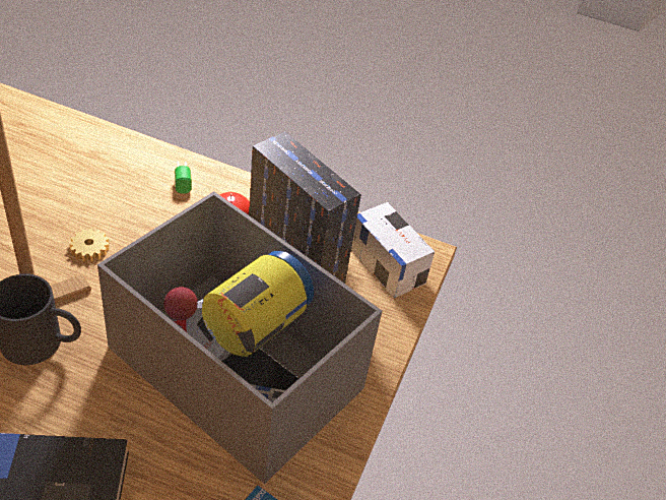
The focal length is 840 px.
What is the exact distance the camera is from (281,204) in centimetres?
118.2

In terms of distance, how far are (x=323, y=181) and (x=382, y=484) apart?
1138mm

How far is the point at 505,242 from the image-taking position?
8.833ft

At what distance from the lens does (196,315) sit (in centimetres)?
109.0

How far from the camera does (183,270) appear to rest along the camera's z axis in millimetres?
1202

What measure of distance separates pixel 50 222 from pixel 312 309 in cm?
47.0

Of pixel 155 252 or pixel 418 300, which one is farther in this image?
pixel 418 300

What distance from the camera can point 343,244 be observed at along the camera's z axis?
1181 millimetres

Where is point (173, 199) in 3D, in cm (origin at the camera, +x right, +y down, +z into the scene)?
(-26.5, -8.3, 138.4)

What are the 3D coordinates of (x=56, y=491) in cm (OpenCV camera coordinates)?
(-32.3, 28.1, 98.2)

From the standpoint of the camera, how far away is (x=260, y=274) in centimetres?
102.0

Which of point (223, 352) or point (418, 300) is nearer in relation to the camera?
point (223, 352)

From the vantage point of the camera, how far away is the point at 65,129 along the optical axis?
147.7 centimetres

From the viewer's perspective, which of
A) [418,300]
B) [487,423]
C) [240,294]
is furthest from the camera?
[487,423]

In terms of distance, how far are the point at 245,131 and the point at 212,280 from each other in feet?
5.695

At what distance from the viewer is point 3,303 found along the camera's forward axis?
113.0 cm

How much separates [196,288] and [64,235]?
233 mm
